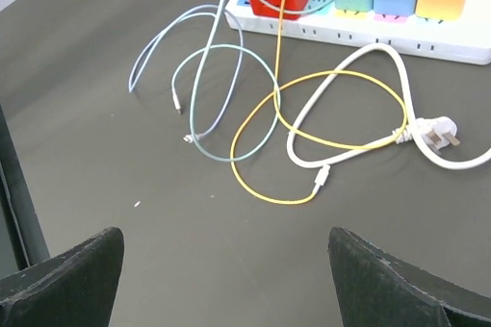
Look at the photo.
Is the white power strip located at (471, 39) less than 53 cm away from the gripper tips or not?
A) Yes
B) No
A
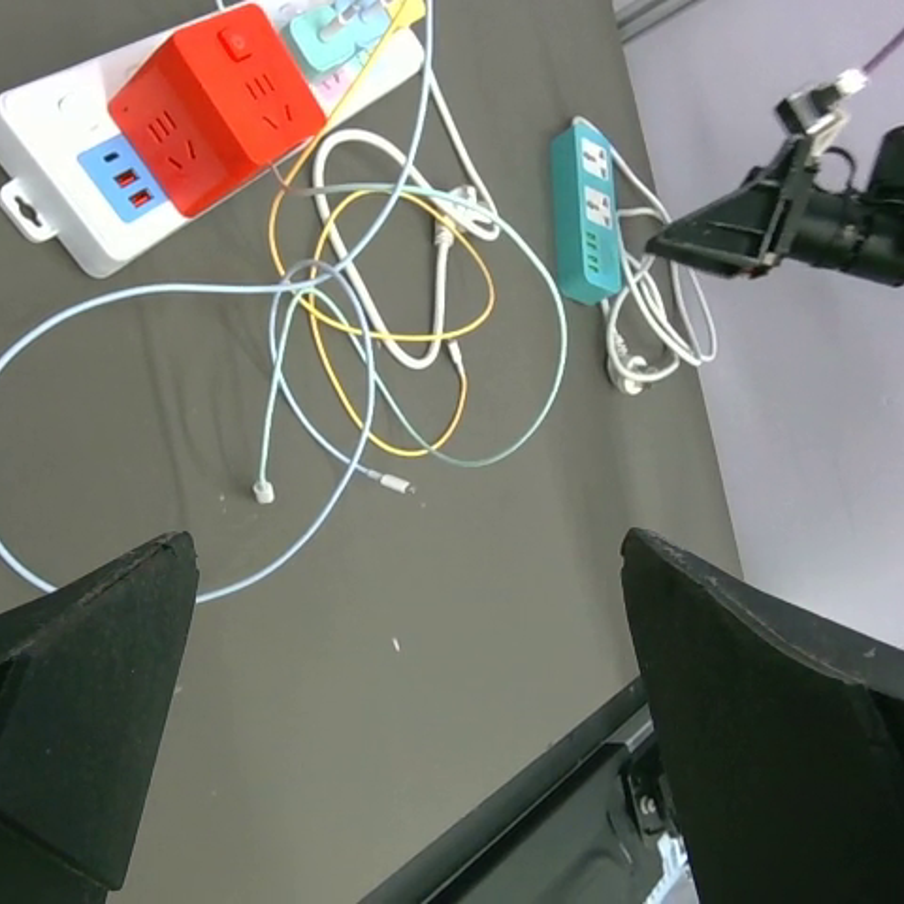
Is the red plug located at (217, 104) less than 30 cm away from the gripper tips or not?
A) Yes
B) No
A
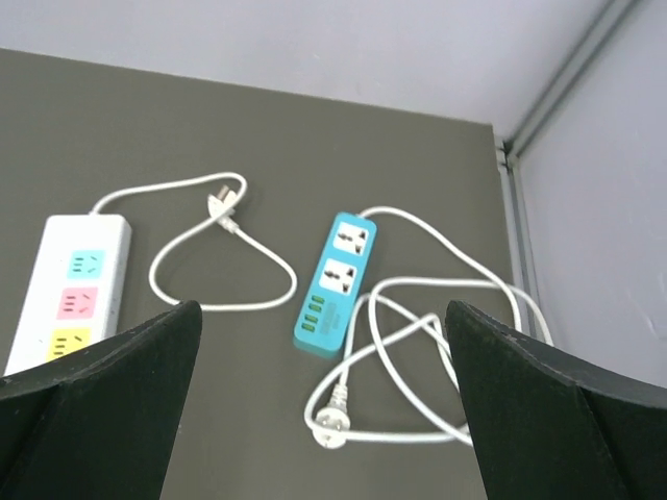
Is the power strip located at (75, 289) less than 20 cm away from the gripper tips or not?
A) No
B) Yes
A
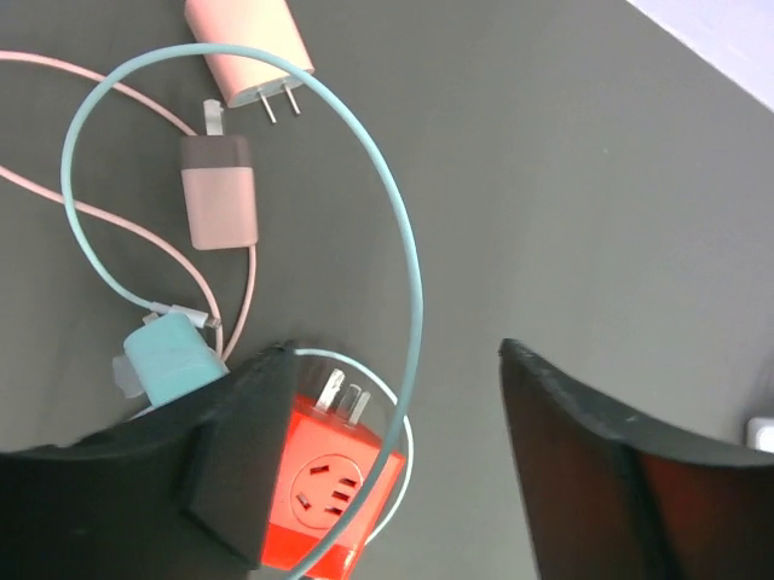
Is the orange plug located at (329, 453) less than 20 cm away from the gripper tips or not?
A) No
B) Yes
B
